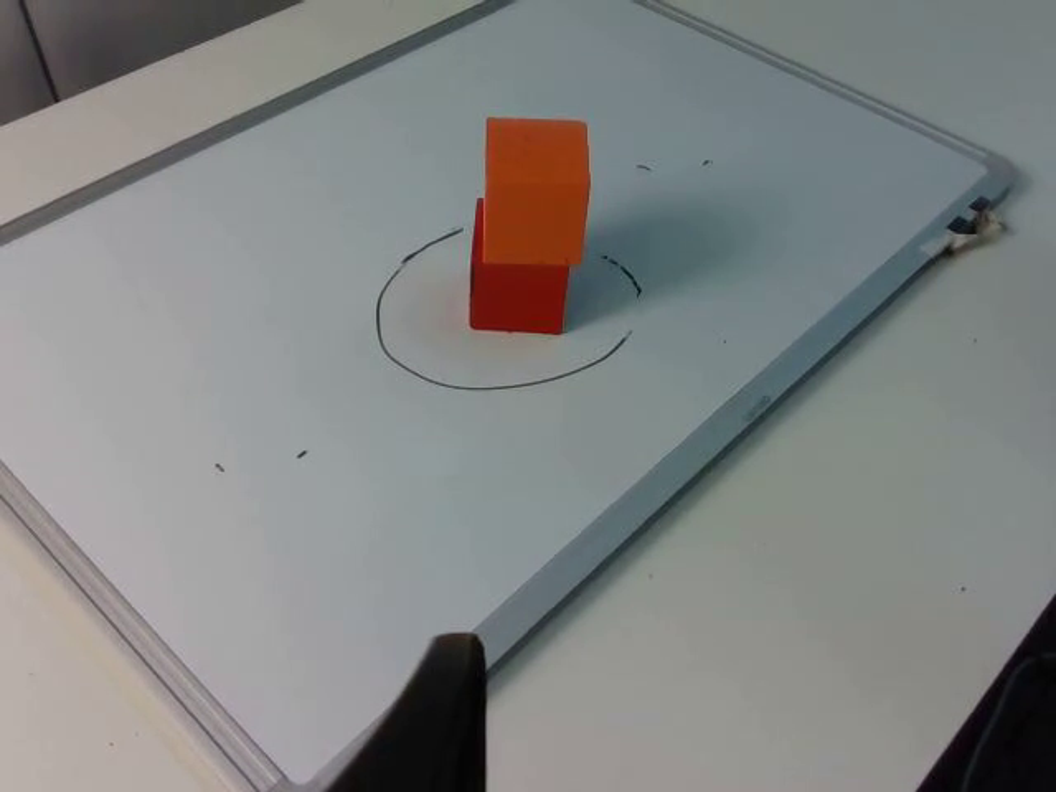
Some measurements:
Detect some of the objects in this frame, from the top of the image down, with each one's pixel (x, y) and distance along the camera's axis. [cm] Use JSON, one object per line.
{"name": "orange cube", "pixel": [537, 172], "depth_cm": 47.4}
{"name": "red cube", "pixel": [505, 297], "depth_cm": 52.4}
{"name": "whiteboard", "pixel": [249, 405], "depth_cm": 50.7}

